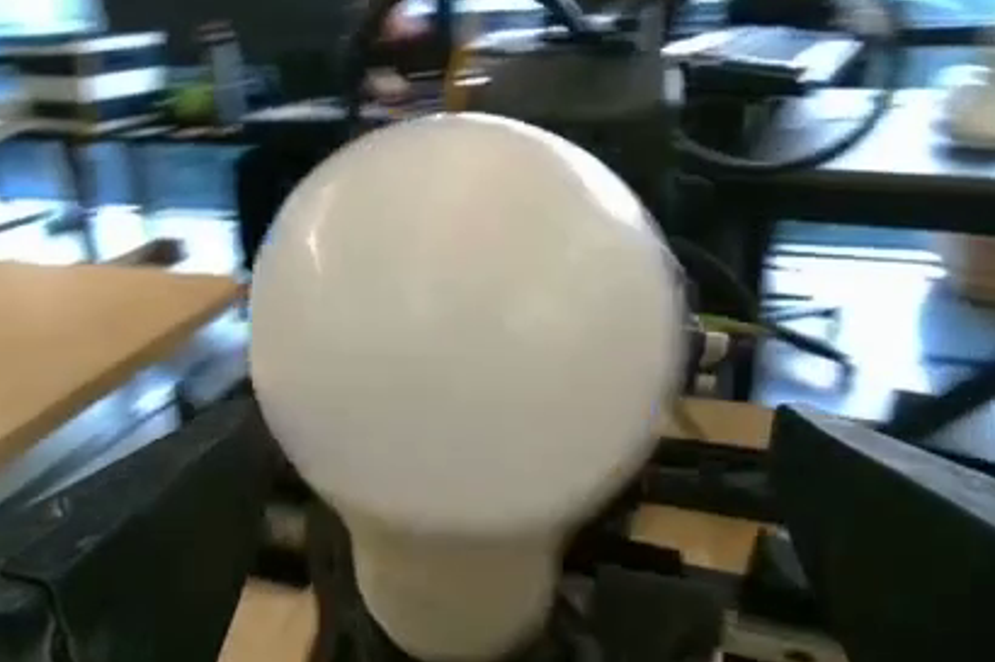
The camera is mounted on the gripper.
- Is the pointing axis of your fingers within 37 millimeters of the bulb? Return a boolean.
- true
